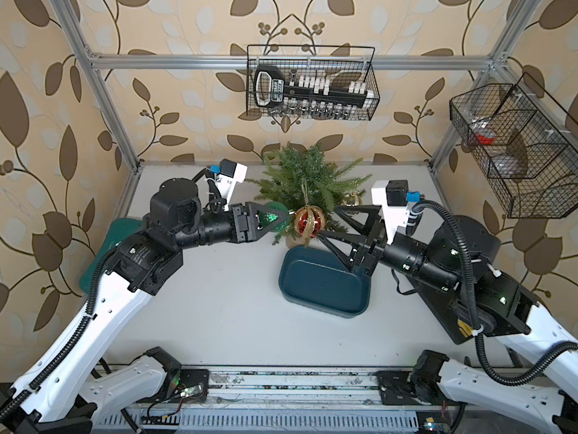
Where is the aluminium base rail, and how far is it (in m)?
(262, 387), 0.764 m
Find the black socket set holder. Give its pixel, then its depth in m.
(312, 95), 0.849 m
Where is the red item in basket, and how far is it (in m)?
(483, 141), 0.837 m
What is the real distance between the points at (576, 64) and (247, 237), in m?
0.82
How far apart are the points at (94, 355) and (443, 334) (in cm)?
83.2
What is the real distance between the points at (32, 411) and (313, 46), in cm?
97.3
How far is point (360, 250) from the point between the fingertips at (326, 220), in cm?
9.6
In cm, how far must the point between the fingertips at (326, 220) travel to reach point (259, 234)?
11.9
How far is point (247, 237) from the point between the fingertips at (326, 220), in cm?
14.0
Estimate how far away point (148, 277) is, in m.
0.43
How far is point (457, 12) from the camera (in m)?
0.84
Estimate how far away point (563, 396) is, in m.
0.49
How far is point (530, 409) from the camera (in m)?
0.50
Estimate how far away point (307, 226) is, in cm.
69.9
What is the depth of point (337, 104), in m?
0.87
